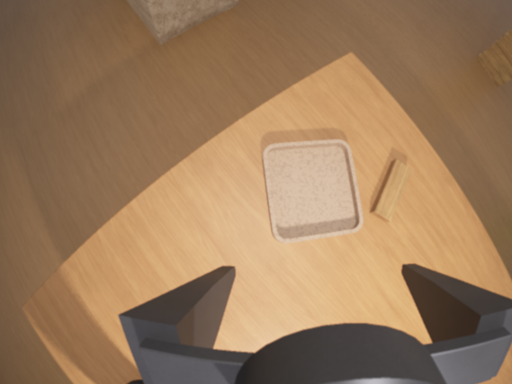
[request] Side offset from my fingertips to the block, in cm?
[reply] right 13.5
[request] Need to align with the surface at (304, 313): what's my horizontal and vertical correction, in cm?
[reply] left 0.4, then down 17.9
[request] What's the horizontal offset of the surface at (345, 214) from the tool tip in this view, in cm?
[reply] right 5.8
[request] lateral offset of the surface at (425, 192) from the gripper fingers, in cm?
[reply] right 21.6
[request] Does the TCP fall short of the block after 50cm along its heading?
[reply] no
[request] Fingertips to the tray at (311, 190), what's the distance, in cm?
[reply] 28.2
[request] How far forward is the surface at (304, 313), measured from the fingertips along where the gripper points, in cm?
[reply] 21.9
